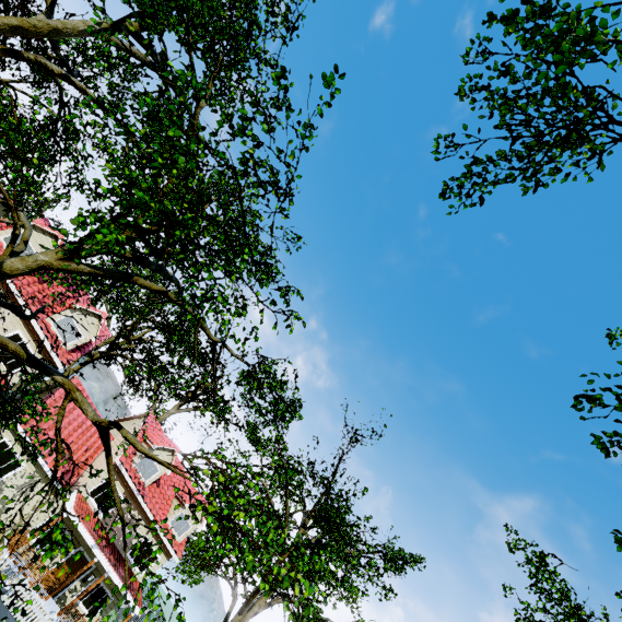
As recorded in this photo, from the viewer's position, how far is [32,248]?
1936 centimetres

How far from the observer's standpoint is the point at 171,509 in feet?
80.6

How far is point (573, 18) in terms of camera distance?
24.8ft

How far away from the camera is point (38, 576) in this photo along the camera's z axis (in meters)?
19.6

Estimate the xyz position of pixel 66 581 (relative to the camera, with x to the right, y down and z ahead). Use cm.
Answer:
(-1307, 1440, 1900)

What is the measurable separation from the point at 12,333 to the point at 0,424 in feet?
46.6

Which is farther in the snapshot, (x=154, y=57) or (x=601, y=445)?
(x=154, y=57)

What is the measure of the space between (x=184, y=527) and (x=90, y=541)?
6.61 m

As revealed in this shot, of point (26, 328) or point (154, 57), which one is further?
point (154, 57)

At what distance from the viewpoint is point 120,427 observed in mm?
5882

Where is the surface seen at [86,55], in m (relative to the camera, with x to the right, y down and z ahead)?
(-16.89, -19.26, 26.25)

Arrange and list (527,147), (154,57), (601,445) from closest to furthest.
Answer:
(601,445), (527,147), (154,57)

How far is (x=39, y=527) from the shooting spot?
64.6 ft

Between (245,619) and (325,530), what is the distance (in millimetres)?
20323

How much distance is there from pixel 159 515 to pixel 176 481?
11.5ft

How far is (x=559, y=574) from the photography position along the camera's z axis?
25.9m

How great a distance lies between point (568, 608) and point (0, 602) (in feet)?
119

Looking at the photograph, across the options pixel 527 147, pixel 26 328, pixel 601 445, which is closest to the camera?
pixel 601 445

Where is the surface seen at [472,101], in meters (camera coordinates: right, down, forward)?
(5.82, -7.56, 12.44)

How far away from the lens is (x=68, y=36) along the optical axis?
18696 mm

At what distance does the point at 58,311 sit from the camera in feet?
68.3

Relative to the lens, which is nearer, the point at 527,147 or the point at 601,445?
the point at 601,445

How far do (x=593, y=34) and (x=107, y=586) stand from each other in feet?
105
